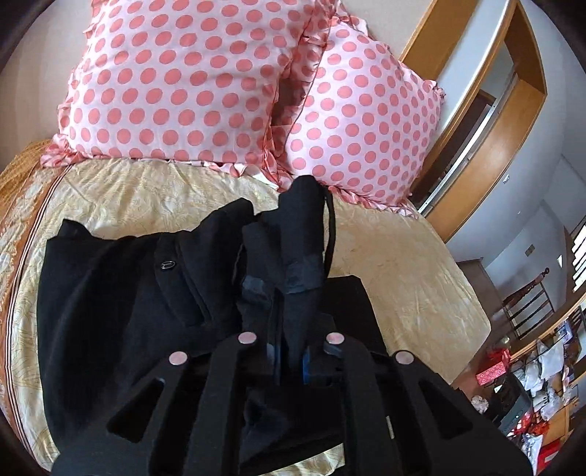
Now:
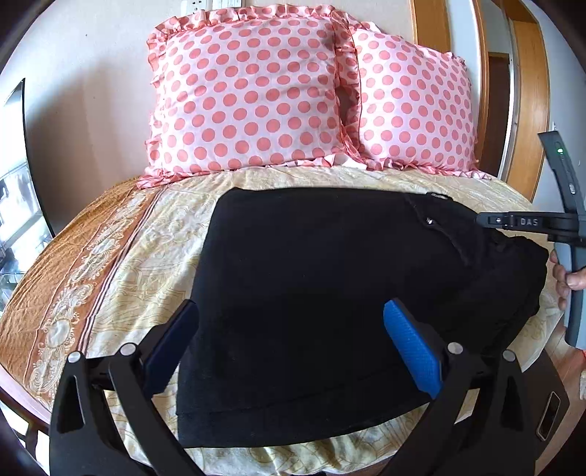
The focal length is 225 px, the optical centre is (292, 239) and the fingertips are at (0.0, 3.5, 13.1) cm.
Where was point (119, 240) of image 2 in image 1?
[13, 259]
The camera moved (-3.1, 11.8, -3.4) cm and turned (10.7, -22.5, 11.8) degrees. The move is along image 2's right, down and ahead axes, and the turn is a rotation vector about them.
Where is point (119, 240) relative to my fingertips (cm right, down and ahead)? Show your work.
Same point in image 1: (13, 259)
Lens distortion: too large to triangulate
Estimated depth ≈ 24.2 cm
Right of the camera ≈ -23.9 cm
Down from the camera ≈ 0.2 cm
Offset = (right, down, depth) − fingertips = (-23.9, 0.2, 24.2) − (0.0, 3.5, 13.1) = (-23.9, -3.3, 11.1) cm
Is that point where the fingertips would close? no
